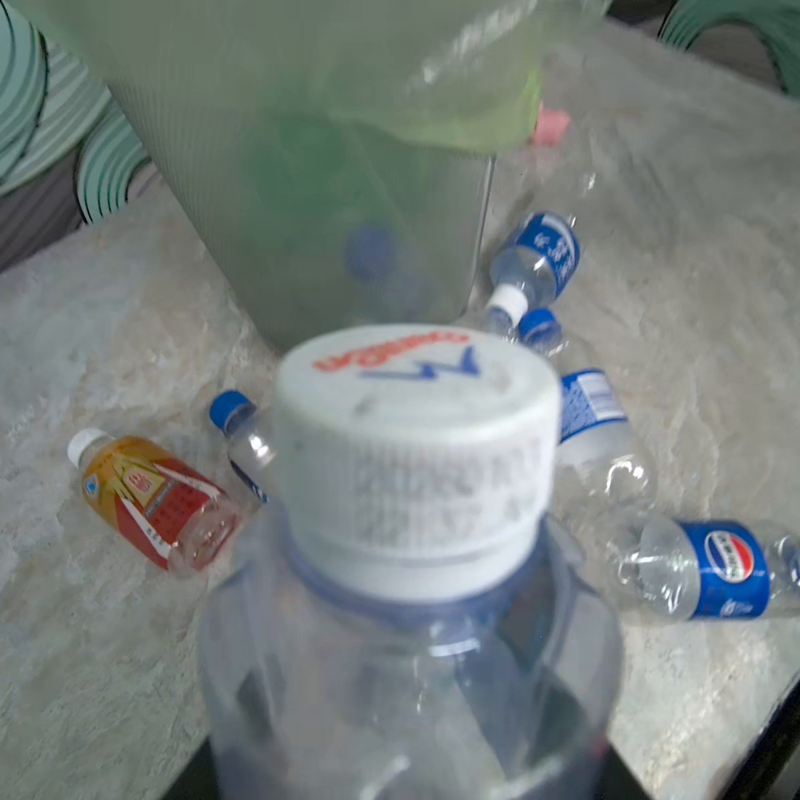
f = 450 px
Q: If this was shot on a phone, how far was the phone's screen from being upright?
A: 61°
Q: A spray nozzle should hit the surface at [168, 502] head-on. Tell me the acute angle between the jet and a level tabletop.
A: 87°
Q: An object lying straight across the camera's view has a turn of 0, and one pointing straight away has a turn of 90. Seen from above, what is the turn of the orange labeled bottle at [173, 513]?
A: 31°
